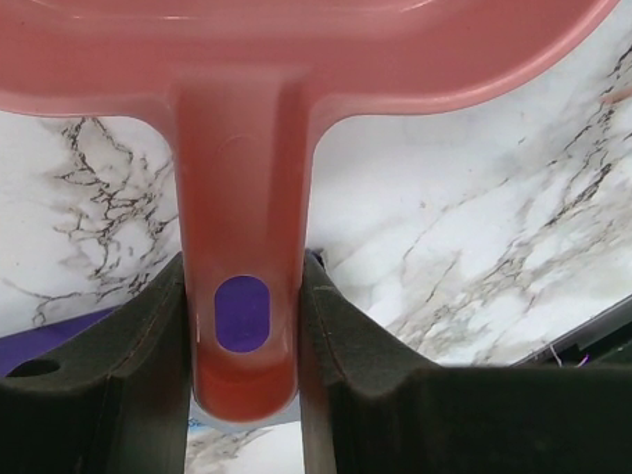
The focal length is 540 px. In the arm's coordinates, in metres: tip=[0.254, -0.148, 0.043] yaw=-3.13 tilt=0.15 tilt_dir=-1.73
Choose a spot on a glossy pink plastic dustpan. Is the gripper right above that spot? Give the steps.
Glossy pink plastic dustpan: pixel (241, 4)
Going straight down, the gripper lands at: (248, 266)
Offset right in the image: about 0.001 m
Offset up in the image: about 0.067 m
Image right, in the arm's axes = (cos(yaw), sin(yaw)) = (cos(-3.13), sin(-3.13)) = (-1.000, -0.012)
Image up, in the arm's axes = (-sin(yaw), cos(yaw)) = (0.012, -1.000)
Move = offset right * image right + offset up * image up = 0.001 * (-1.000, -0.012) + 0.067 * (0.012, -1.000) = (0.000, -0.067) m
Goal = tip + move = (0.254, -0.148) + (0.000, -0.067) = (0.254, -0.215) m
Distance to move = sqrt(0.000^2 + (-0.067)^2) = 0.067 m
Lined up (within 0.02 m)? 0.067 >= 0.02, so no
